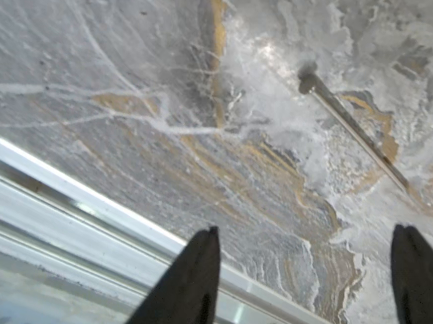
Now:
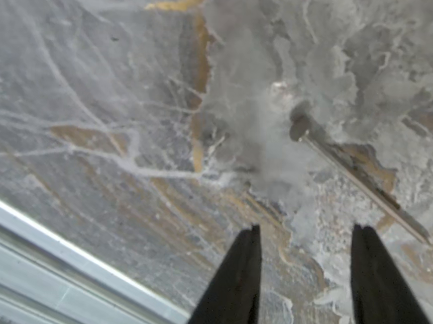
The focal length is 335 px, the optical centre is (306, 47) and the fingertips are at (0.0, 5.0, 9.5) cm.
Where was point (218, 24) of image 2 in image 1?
out of view
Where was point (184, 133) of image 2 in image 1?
[206, 92]
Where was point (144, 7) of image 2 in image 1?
out of view
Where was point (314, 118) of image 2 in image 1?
[317, 74]
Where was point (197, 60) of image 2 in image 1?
[214, 26]
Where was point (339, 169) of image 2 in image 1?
[341, 120]
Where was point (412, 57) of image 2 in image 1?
[397, 9]
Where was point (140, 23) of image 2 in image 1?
out of view
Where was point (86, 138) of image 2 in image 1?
[124, 103]
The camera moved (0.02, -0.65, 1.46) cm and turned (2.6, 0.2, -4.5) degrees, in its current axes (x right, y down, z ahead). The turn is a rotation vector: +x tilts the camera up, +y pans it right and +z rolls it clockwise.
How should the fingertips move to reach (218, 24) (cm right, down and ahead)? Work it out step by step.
Match in image 1: out of view, so can't triangulate
Depth by eye ≈ 7.9 cm
Right of the camera = (x - centre x) · depth / focal length = (218 - 306) · 7.9 / 335 = -2.1 cm
Down from the camera = (y - centre y) · depth / focal length = (24 - 47) · 7.9 / 335 = -0.5 cm
From the fingertips = (right, down, depth) - fingertips = (-2.1, -0.5, 7.9) - (0.0, 5.0, 9.5) = (-2.1, -5.5, -1.6) cm
Between the fingers? no
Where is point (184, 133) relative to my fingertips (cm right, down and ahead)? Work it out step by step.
Match in image 1: (206, 92)
Lens distortion: small
Corrected for the turn = (206, 92) rotated by (-2.6, -0.2, 4.5) degrees = (200, 100)
Disparity in y = 100 - 133 = -33 px
Pixels from centre = 100 - 47 = 53 px
Depth = (focal length · move down - pixels from centre · move ahead) / disparity = (335 · (-0.65) - 53 · 1.46) / (-33) = (-217.75 - 77.38) / (-33) = -295.13 / (-33) = 8.9 cm
Right of the camera = (x - centre x) · depth / focal length = (184 - 306) · 8.9 / 335 = -3.2 cm
Down from the camera = (y - centre y) · depth / focal length = (133 - 47) · 8.9 / 335 = 2.3 cm
From the fingertips = (right, down, depth) - fingertips = (-3.2, 2.3, 8.9) - (0.0, 5.0, 9.5) = (-3.2, -2.7, -0.6) cm
Between the fingers? no
